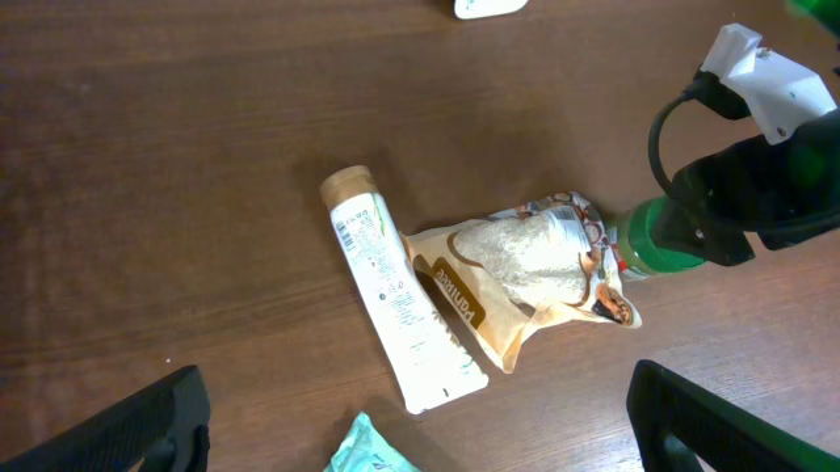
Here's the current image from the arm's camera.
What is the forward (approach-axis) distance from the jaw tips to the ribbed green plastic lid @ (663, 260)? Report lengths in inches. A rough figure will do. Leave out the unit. 9
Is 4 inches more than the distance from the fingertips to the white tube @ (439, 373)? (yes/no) No.
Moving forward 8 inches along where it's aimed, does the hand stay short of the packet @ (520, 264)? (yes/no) Yes.
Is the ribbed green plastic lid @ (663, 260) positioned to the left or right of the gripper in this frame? right
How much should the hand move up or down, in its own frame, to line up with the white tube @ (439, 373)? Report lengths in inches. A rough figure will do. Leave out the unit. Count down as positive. 7
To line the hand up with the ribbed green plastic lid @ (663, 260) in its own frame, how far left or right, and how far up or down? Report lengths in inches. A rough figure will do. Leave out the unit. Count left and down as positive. -8, 4
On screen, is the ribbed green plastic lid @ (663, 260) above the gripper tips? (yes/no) Yes.
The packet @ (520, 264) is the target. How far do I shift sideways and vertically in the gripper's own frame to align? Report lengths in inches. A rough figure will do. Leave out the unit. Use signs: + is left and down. -4, 5
